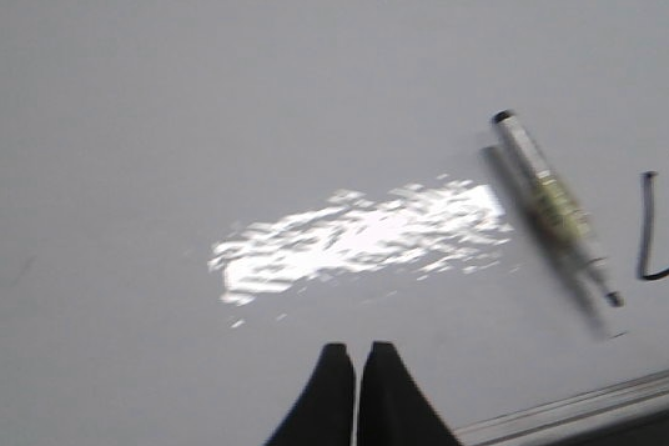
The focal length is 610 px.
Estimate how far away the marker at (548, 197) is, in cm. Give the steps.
True size ≈ 12.8 cm
Opposite edges: (492, 119), (622, 299)
Size in pixels = √((622 − 492)² + (299 − 119)²) = 222 px
Depth = focal length × true size ÷ size in pixels = 610 × 12.8 ÷ 222 = 35.2 cm
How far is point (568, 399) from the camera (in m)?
0.308
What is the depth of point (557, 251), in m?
0.352
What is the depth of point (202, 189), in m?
0.337
